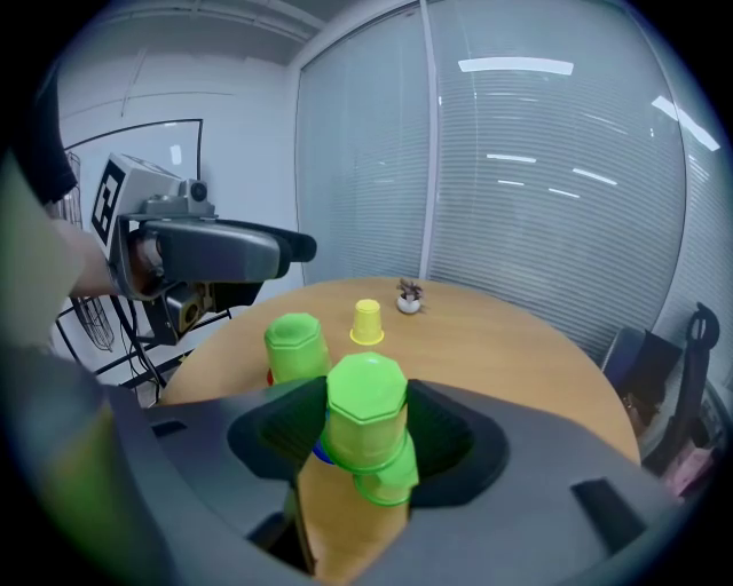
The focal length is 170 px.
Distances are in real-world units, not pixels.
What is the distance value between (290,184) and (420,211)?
1.096 m

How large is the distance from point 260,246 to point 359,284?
0.595m

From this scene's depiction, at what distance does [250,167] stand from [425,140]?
1.233 meters

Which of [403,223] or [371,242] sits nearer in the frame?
[403,223]

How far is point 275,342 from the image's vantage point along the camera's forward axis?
0.406 feet

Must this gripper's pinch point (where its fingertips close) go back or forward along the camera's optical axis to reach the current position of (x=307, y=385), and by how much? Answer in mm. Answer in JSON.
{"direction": "back", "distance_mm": 19}

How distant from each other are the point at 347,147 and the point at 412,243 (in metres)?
0.684

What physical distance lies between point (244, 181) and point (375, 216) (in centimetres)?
106.2

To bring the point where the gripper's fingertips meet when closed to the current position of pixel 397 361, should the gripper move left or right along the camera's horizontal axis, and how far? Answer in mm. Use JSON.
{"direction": "right", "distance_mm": 62}

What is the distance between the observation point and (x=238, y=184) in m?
0.982

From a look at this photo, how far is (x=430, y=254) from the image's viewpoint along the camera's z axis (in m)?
0.741

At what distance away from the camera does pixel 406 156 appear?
2.140ft

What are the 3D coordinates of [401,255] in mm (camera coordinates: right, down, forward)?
(164, -184, 837)

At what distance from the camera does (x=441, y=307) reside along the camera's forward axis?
50.7 cm

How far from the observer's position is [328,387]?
9.4cm

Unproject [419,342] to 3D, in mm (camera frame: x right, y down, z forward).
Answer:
(111, 108, 357)

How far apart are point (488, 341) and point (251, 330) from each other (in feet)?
1.871

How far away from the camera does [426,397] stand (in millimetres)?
76

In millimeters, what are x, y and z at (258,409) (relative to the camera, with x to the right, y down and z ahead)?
(-41, 43, 51)

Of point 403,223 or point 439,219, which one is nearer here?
point 439,219

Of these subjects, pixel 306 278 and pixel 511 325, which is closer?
pixel 511 325

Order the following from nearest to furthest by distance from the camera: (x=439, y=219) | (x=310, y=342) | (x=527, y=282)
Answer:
(x=310, y=342) → (x=527, y=282) → (x=439, y=219)

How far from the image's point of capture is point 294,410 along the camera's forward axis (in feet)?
0.214

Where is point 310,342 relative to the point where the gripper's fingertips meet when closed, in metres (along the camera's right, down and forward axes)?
(-0.039, -0.013, 0.025)

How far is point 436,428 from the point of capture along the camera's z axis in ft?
0.206

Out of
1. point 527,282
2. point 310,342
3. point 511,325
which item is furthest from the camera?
point 527,282

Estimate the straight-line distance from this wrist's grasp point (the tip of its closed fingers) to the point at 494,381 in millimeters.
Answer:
293
